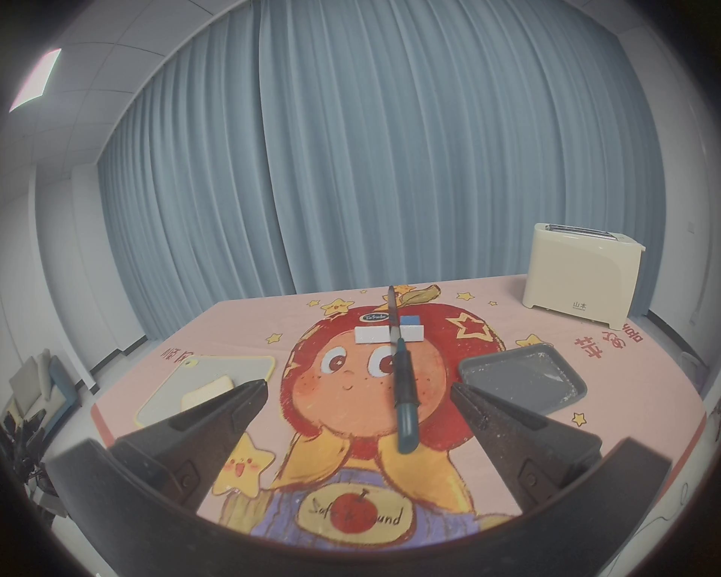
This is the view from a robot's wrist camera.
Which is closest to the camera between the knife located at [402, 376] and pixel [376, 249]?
the knife located at [402, 376]
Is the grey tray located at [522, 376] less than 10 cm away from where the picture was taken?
no
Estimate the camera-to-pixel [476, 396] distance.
7.3 cm
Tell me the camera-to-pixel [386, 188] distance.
86.7 cm
